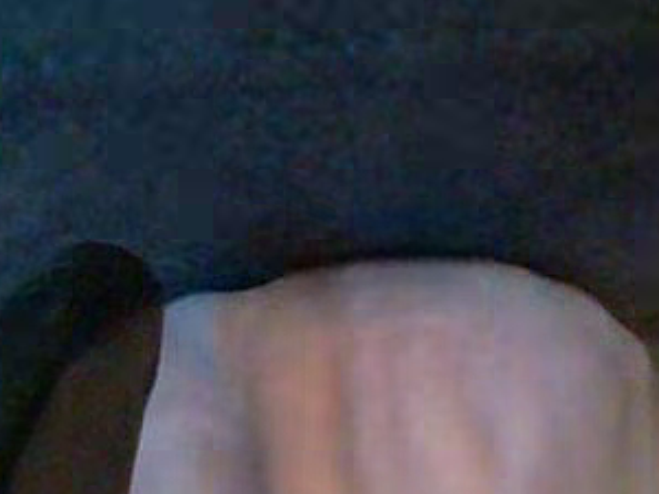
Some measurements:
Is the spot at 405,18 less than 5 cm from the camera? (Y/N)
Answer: N
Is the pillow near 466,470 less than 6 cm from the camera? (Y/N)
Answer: N
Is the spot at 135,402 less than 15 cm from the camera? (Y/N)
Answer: Y
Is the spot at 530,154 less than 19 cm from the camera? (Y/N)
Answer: Y
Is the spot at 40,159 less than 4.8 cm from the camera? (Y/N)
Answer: N
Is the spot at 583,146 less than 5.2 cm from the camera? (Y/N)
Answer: N
